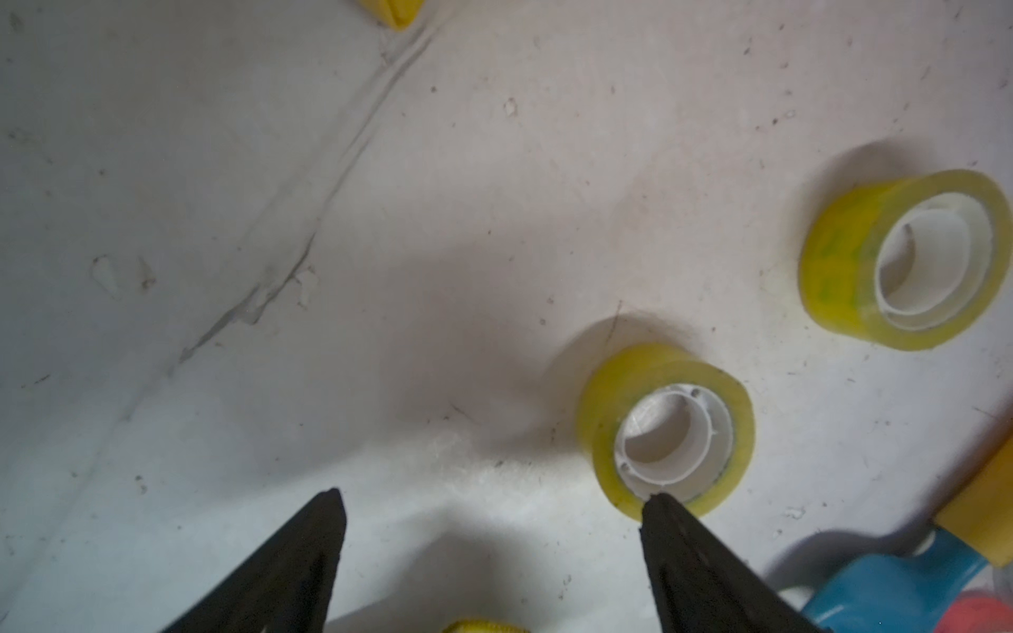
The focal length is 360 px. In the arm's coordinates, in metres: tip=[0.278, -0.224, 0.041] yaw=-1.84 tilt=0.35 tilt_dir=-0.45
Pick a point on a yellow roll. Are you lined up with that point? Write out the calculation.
Yellow roll: pixel (665, 430)
Where the gripper would land: (494, 462)
Error right in the picture ≈ 0.058 m
Error up in the picture ≈ 0.010 m
Picture right, in the arm's axes = (cos(yaw), sin(yaw)) = (cos(-1.84), sin(-1.84)) = (-0.266, -0.964)
Picture up, in the arm's axes = (-sin(yaw), cos(yaw)) = (0.964, -0.266)
Move = error right * picture right + error up * picture up = 0.058 * (-0.266, -0.964) + 0.010 * (0.964, -0.266) = (-0.006, -0.059) m
New position = tip + move = (0.278, -0.224) + (-0.006, -0.059) = (0.272, -0.283) m
Length of the move = sqrt((-0.006)^2 + (-0.059)^2) = 0.059 m
Lined up (within 0.02 m)? 0.059 >= 0.02, so no
